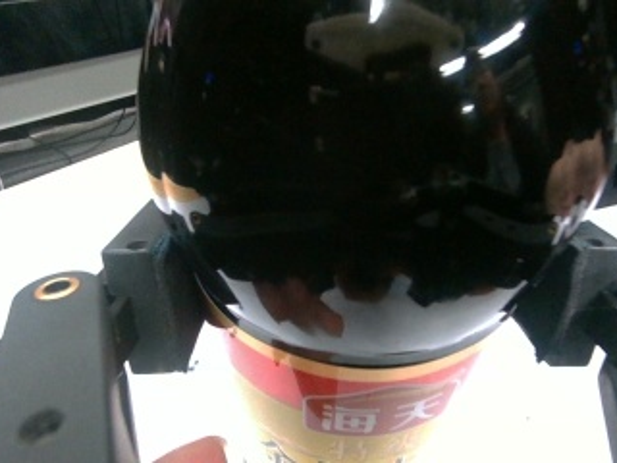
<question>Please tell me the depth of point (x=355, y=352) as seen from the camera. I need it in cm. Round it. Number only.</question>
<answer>8</answer>
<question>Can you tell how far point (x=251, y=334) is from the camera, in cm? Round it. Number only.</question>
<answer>8</answer>
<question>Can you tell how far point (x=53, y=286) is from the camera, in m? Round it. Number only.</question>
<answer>0.08</answer>
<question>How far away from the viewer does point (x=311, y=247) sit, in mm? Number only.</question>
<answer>63</answer>
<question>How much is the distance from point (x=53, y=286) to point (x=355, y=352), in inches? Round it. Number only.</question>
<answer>2</answer>
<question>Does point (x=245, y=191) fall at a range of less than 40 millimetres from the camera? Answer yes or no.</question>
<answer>No</answer>
